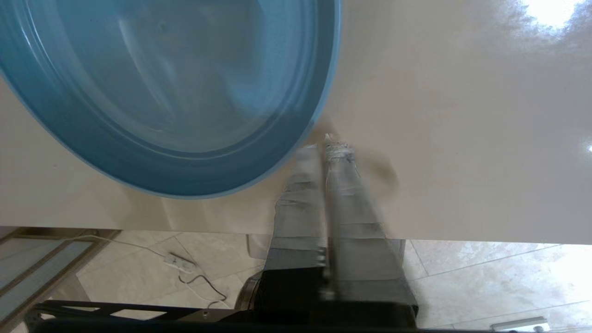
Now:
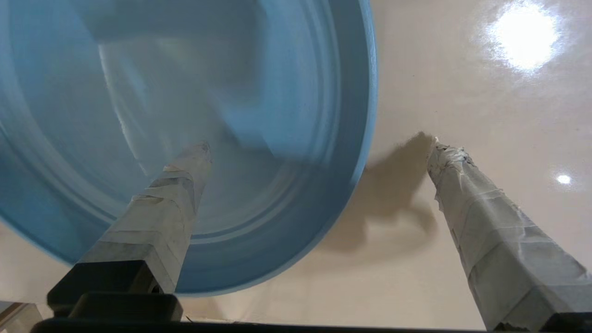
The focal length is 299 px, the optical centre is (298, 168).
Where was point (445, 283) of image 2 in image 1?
[421, 190]
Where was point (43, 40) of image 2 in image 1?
out of view
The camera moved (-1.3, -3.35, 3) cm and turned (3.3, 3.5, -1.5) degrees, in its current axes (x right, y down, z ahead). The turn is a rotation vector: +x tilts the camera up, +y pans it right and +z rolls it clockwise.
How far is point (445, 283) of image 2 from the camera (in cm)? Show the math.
Match in image 1: (421, 190)
Lens distortion: small
Without the rotation = (421, 190) rotated by (-3.3, -3.5, 1.5) degrees = (400, 210)
Parallax in y = 210 − 283 = -73 px
Pixels from centre = 210 − 168 = 42 px
Depth = (focal length × move down − pixels from centre × move ahead) ÷ parallax = (299 × (-3.35) − 42 × 3) ÷ (-73) = (-1001.65 − 126) ÷ (-73) = -1127.65 ÷ (-73) = 15.4 cm
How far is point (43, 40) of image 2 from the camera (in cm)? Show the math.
Match in image 1: out of view, so can't triangulate
Depth by eye ≈ 15.4 cm
